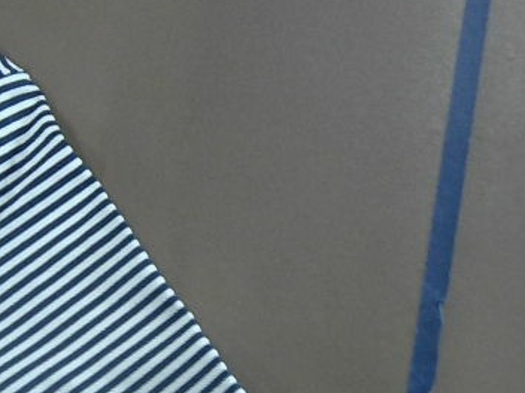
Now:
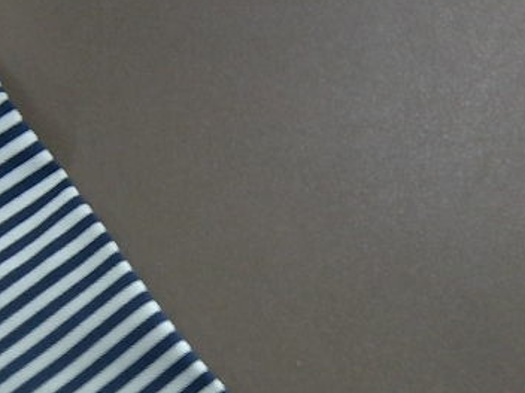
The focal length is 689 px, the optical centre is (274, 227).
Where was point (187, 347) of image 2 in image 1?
[172, 292]
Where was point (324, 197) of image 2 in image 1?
[259, 201]
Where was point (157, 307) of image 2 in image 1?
[155, 268]
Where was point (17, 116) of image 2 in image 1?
[70, 149]
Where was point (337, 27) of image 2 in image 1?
[273, 88]
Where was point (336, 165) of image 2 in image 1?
[267, 180]
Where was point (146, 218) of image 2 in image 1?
[150, 213]
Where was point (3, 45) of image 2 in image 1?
[62, 99]
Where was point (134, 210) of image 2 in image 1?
[142, 208]
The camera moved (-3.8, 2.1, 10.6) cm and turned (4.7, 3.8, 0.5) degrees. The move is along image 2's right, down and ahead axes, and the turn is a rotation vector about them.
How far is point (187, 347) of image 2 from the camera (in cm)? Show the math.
Same point in image 1: (172, 292)
Lens distortion: small
With the camera's turn undone = (172, 292) rotated by (-4.7, -3.8, -0.5) degrees = (124, 352)
Shift in x = 124 - 187 = -63 px
Pixels from centre = 124 - 274 = -150 px
Depth = (focal length · move right - pixels from centre · move ahead) / shift = (689 · (-3.8) - (-150) · 10.6) / (-63) = (-2618.2 - (-1590)) / (-63) = -1028.2 / (-63) = 16.3 cm
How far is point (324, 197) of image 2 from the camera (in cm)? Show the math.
Same point in image 1: (259, 201)
Lens distortion: small
With the camera's turn undone = (259, 201) rotated by (-4.7, -3.8, -0.5) degrees = (213, 258)
Shift in x = 213 - 324 = -111 px
Pixels from centre = 213 - 274 = -61 px
Depth = (focal length · move right - pixels from centre · move ahead) / shift = (689 · (-3.8) - (-61) · 10.6) / (-111) = (-2618.2 - (-646.6)) / (-111) = -1971.6 / (-111) = 17.8 cm
